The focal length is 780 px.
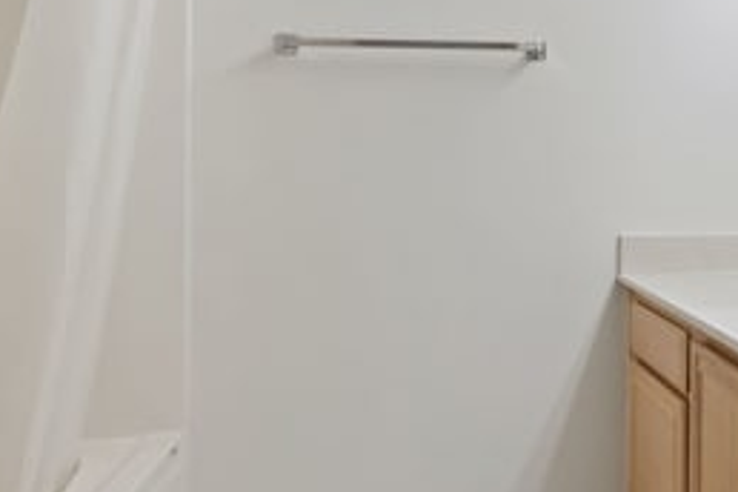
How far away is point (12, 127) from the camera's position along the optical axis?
1.49 metres

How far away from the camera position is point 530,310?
1.91 metres

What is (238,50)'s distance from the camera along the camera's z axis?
1880 mm

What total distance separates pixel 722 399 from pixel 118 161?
1.20m

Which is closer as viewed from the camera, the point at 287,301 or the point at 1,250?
the point at 1,250

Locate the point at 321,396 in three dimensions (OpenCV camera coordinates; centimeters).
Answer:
(-9, 34, 197)

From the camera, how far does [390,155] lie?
74.5 inches

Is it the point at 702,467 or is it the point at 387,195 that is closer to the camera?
the point at 702,467

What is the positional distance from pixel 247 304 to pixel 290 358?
0.16 meters

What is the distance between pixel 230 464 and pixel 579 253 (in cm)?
94

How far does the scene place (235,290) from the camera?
1.95 metres

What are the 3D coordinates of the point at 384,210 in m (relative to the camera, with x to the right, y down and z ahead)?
(0.05, -0.09, 1.91)

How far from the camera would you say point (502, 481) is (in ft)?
6.46

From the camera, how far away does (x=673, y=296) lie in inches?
62.0

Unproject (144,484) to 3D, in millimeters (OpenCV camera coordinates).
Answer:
(-402, 450, 1739)

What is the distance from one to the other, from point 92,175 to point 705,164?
135cm

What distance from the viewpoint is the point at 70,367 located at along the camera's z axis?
5.20ft

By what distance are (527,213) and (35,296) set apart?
1.01 meters

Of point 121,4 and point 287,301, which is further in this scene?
point 287,301

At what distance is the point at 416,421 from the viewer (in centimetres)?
196

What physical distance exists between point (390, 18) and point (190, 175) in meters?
0.58
